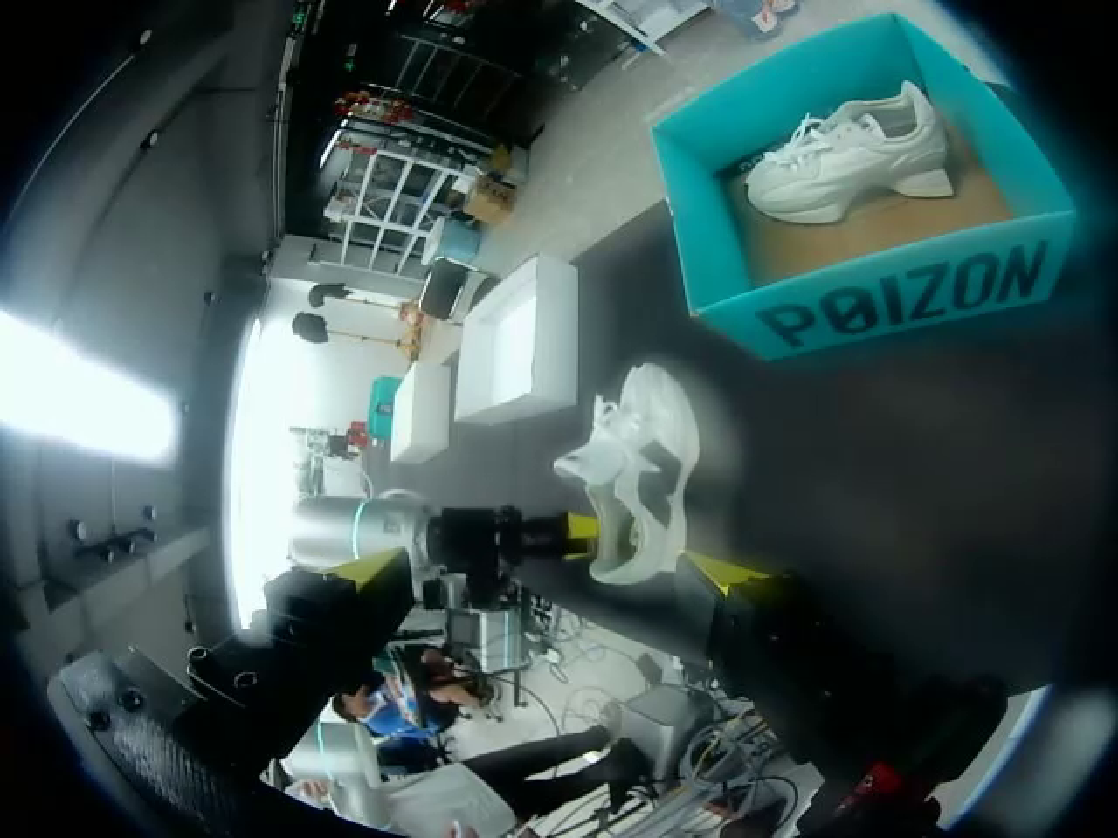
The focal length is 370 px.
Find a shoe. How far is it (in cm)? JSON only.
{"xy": [634, 467], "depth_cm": 42.6}
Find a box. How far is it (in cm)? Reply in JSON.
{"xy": [491, 199], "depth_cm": 284.8}
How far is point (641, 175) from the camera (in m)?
1.642
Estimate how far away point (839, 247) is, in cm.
27.9
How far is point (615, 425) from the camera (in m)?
0.449
